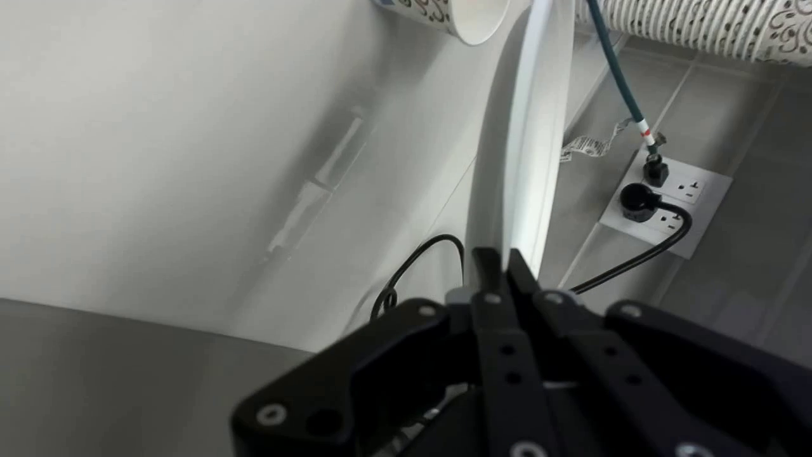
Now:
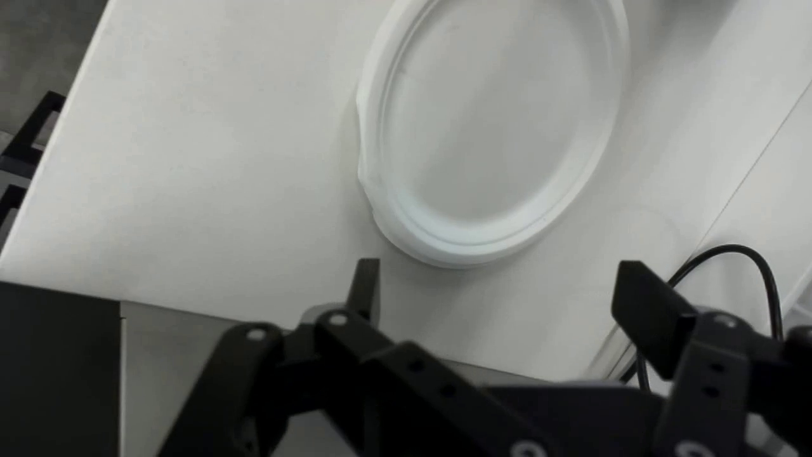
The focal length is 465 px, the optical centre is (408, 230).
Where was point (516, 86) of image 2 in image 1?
[260, 85]
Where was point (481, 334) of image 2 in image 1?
[235, 305]
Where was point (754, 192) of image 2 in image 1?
[463, 193]
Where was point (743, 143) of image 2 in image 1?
[455, 155]
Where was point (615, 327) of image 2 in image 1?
[363, 300]
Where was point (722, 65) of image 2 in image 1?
[433, 94]
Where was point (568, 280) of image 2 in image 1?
[317, 257]
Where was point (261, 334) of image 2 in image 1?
on the gripper
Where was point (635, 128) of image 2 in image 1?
[368, 134]
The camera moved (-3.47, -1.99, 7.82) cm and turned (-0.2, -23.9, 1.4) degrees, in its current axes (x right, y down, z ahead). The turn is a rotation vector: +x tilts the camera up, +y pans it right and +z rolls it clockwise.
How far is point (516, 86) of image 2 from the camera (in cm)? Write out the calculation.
Match in image 1: (260, 85)
Lens distortion: small
Without the rotation = (260, 85) rotated by (0.2, 23.9, -1.4) degrees = (455, 91)
Parallax in x = 455 - 516 = -61 px
Pixels from centre = 455 - 408 = 47 px
Depth = (focal length × move right - pixels from centre × move ahead) / parallax = (465 × (-3.47) - 47 × 7.82) / (-61) = (-1613.55 - 367.54) / (-61) = -1981.09 / (-61) = 32.5 cm
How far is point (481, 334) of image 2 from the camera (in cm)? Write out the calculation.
Match in image 1: (235, 305)
Lens distortion: small
Without the rotation = (235, 305) rotated by (0.2, 23.9, -1.4) degrees = (438, 300)
Parallax in x = 438 - 481 = -43 px
Pixels from centre = 438 - 408 = 30 px
Depth = (focal length × move right - pixels from centre × move ahead) / parallax = (465 × (-3.47) - 30 × 7.82) / (-43) = (-1613.55 - 234.6) / (-43) = -1848.15 / (-43) = 43.0 cm
